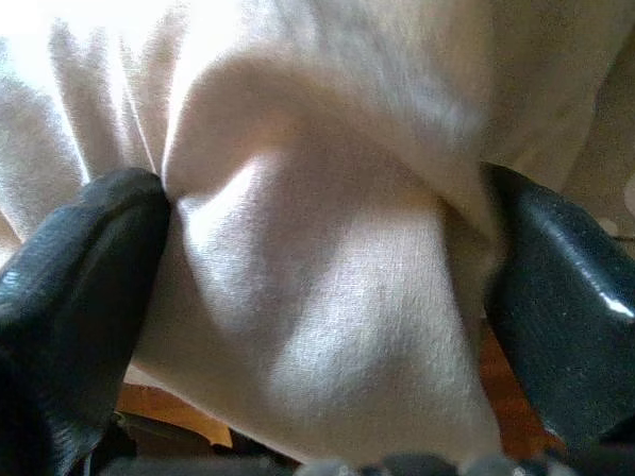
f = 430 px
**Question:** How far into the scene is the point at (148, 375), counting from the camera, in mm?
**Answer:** 86 mm

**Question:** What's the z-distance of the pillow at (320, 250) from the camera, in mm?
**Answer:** 78 mm

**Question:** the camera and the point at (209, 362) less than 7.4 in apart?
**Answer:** yep

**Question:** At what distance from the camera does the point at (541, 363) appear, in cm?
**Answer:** 7.1 cm

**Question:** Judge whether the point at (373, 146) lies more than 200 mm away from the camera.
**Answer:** nope

